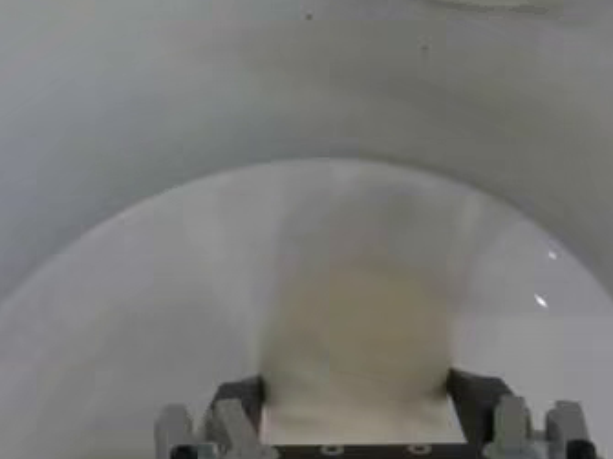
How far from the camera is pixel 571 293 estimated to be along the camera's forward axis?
0.24m

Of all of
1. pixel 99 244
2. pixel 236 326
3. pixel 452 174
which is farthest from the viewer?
pixel 452 174

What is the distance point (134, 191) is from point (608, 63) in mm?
220

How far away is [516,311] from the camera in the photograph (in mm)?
248

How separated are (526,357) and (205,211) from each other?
14.8 cm

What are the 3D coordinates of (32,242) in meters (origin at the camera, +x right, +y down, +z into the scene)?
(-0.101, 0.005, 0.227)

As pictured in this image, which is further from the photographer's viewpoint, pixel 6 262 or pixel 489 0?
pixel 489 0

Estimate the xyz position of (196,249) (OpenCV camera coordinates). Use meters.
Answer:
(-0.039, 0.007, 0.219)

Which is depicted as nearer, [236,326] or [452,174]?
[236,326]

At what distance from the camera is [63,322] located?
0.685 ft

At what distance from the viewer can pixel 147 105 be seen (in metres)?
0.24

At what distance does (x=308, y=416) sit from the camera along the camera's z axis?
0.819 feet

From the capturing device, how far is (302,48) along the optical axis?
0.25 meters

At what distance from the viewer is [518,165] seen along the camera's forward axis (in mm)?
266

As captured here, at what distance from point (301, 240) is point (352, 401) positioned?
7.3 centimetres

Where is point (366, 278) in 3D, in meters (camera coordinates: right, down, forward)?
(0.024, 0.020, 0.238)

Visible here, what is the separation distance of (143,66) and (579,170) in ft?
0.64

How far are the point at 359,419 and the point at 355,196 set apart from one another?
96mm

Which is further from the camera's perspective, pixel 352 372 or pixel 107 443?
pixel 352 372

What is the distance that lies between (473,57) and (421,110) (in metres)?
0.03

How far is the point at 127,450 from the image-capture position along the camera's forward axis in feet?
0.73

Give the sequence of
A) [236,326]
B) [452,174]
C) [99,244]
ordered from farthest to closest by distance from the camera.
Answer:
1. [452,174]
2. [236,326]
3. [99,244]

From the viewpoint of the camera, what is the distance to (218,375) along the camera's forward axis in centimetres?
23.1
